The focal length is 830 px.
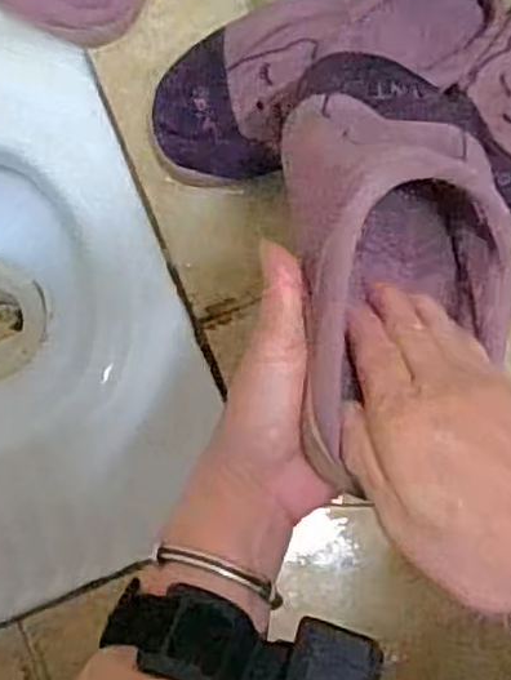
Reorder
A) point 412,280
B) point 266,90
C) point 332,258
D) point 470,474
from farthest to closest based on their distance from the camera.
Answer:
point 266,90, point 412,280, point 332,258, point 470,474

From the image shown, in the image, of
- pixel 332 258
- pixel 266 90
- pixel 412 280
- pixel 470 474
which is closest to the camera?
pixel 470 474

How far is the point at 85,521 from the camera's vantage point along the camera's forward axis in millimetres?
557

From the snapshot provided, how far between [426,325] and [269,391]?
0.252 ft

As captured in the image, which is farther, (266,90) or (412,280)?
(266,90)

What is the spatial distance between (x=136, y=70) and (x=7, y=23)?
3.73 inches

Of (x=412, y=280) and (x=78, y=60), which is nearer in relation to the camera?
(x=412, y=280)

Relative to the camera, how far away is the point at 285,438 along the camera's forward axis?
0.36 metres

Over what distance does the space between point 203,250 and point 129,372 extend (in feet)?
0.31

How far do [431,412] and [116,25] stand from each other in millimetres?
388

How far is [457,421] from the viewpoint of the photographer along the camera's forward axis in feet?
1.04

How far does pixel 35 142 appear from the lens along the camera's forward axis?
566mm

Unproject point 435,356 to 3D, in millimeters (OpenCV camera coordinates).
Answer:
(76, 7, 355)

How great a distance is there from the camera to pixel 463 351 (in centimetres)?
36.3

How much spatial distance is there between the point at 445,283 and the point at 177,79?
0.823 feet

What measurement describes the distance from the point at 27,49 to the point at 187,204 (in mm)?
156

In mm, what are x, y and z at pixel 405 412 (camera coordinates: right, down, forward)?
(57, 27, 321)

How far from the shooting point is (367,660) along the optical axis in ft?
1.07

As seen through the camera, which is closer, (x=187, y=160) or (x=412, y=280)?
(x=412, y=280)

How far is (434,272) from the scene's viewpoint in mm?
415

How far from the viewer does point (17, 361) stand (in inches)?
26.92

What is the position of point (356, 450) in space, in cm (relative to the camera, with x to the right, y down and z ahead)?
(4.0, 4.4, 33.6)

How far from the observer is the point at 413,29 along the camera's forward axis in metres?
0.55
